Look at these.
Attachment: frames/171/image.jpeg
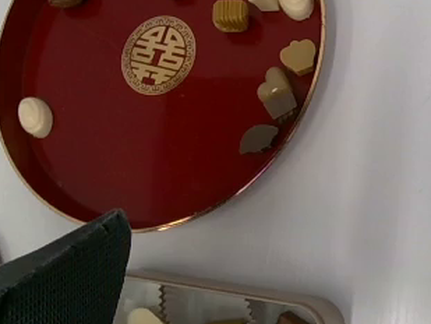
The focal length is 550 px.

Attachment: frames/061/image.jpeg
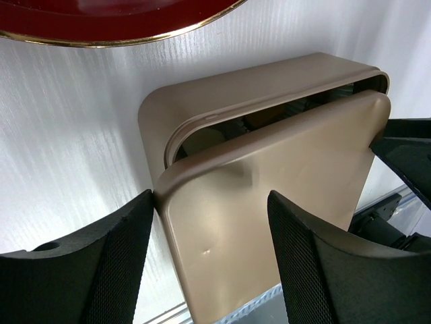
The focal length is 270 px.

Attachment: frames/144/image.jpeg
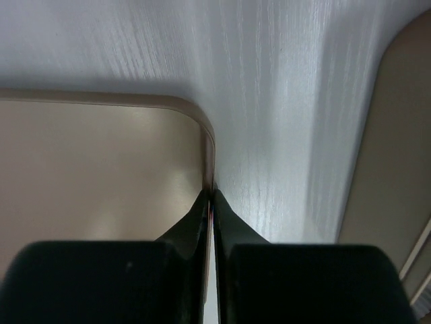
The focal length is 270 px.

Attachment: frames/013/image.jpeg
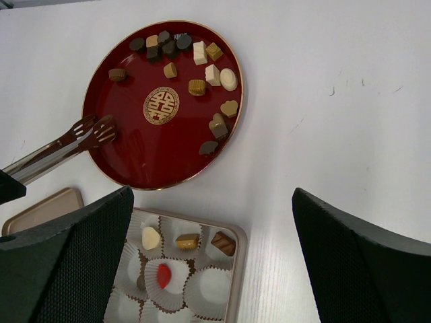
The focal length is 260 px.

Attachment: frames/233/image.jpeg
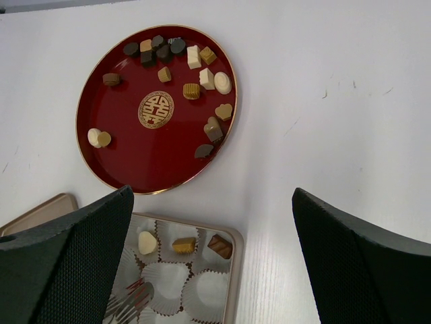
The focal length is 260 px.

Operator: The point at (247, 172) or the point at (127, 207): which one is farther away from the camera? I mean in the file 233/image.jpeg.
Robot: the point at (247, 172)
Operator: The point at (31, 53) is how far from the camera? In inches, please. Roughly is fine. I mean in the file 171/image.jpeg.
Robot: 21 inches
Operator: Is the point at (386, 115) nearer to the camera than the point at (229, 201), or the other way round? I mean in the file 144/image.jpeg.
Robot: the point at (386, 115)
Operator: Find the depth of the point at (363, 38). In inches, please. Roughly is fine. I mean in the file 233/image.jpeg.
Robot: 15 inches
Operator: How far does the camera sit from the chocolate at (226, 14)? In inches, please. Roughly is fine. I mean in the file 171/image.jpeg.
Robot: 17 inches
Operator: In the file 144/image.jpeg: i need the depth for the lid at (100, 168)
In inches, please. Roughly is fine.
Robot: 5 inches
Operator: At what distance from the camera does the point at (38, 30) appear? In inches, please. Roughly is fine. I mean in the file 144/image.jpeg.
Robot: 4 inches
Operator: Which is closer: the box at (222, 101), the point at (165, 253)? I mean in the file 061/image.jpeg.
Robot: the box at (222, 101)
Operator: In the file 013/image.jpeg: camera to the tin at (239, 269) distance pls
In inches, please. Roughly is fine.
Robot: 14 inches
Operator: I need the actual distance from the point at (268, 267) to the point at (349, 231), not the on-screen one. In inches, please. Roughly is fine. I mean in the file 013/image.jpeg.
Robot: 12 inches
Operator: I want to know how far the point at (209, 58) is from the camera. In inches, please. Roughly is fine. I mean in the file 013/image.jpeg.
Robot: 18 inches
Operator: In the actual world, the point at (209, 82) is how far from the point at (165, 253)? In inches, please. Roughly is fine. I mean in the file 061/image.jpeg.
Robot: 7 inches
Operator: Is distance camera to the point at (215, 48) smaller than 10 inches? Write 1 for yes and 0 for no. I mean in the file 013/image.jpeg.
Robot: 0
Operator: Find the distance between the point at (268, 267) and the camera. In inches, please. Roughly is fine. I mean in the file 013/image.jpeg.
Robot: 14 inches
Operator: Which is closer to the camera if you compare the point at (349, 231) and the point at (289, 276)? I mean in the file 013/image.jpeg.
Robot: the point at (349, 231)
